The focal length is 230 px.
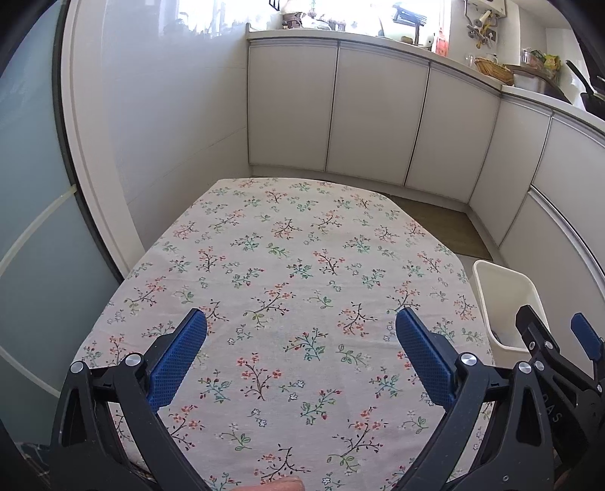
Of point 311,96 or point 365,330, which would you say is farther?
point 311,96

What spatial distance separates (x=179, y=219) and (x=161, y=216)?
0.586ft

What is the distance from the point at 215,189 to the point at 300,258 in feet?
1.069

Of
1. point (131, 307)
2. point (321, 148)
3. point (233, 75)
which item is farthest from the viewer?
point (321, 148)

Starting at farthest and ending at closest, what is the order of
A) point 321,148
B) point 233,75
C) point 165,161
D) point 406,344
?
point 321,148
point 233,75
point 165,161
point 406,344

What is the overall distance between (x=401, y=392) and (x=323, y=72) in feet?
3.543

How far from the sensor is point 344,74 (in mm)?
780

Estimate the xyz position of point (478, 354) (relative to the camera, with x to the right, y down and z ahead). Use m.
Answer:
(0.263, 0.162, 0.247)

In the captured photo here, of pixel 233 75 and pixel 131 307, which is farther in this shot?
pixel 233 75

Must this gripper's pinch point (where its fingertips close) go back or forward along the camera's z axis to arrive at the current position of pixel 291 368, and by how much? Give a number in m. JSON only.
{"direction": "forward", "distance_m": 0.118}

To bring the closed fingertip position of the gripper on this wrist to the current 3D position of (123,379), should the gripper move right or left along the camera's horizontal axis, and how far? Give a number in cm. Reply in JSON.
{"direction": "left", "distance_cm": 5.8}

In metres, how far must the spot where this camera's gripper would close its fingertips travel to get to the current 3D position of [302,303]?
0.196

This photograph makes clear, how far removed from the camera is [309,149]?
3.423ft

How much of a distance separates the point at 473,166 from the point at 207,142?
3.984ft

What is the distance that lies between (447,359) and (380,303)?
0.889 ft

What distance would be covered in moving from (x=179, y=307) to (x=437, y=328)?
381 millimetres

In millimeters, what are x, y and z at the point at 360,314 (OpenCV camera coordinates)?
(81, 95, 311)

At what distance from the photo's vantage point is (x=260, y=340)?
274 mm

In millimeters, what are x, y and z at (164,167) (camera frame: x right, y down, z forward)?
(-383, -222, 541)

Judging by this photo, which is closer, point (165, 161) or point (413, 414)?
point (413, 414)

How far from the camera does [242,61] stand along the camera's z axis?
2.470 ft

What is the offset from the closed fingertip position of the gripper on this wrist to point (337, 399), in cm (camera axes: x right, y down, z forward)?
(3.9, 13.7, 8.9)

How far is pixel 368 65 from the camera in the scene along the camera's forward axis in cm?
73.2

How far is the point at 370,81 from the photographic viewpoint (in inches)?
30.57

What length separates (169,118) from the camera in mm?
494

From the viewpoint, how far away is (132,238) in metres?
0.353

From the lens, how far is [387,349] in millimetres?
269
